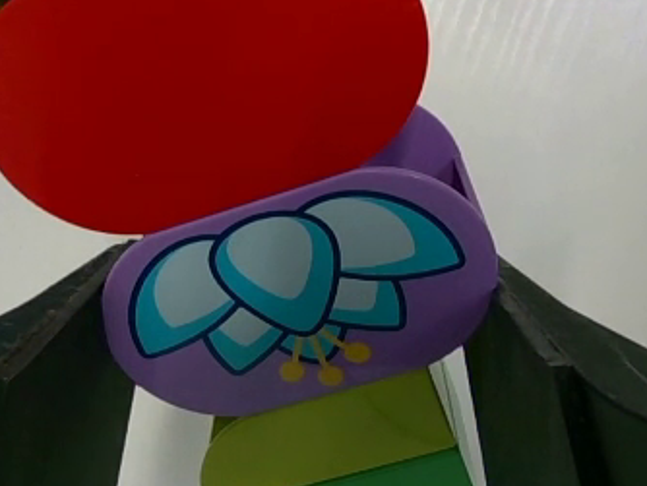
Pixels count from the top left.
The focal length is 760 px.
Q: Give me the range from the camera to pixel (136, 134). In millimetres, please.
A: around 103 millimetres
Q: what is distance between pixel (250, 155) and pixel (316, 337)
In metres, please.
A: around 0.032 metres
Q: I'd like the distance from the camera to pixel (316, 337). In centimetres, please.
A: around 12.2 centimetres
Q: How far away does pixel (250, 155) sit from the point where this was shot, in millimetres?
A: around 106 millimetres
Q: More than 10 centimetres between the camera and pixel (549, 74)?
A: yes
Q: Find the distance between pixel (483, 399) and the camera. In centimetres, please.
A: around 12.8 centimetres
